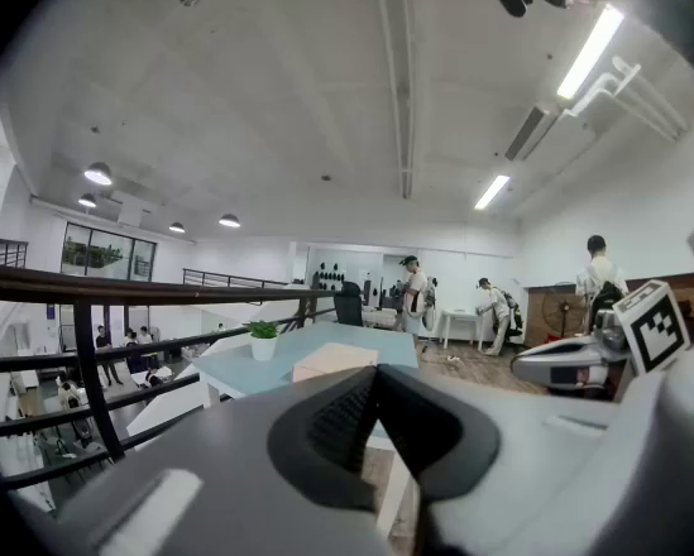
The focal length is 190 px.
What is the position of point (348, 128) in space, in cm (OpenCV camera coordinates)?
(-3.5, -229.2, 246.8)

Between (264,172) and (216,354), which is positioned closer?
(216,354)

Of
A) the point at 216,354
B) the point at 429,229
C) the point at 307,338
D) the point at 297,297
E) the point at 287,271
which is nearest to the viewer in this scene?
the point at 216,354

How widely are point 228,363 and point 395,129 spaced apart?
3.25 m

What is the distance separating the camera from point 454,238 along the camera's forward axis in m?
3.74

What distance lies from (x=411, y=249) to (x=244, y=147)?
13.404 feet

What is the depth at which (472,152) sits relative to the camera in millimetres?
2271

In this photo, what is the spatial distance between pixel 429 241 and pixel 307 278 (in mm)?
3719

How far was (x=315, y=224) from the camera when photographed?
472.2 cm

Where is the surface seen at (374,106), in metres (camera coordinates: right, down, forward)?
(0.307, -2.281, 1.990)

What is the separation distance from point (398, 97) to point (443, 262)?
3176mm

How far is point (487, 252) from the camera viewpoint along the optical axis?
3.49 meters

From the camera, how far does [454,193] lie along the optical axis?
356.8 centimetres

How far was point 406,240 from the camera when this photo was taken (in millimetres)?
4073

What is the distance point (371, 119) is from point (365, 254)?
4.03 m

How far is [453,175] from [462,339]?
3.42 metres

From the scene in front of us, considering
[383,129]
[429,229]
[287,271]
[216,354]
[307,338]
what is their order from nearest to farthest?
[216,354] → [307,338] → [383,129] → [429,229] → [287,271]

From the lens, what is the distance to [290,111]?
2208mm

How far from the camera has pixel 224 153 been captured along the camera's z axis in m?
3.21

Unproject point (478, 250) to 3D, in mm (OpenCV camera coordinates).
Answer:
(2855, -595, 3554)

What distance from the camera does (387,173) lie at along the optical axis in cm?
351.9

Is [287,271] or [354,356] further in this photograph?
[287,271]
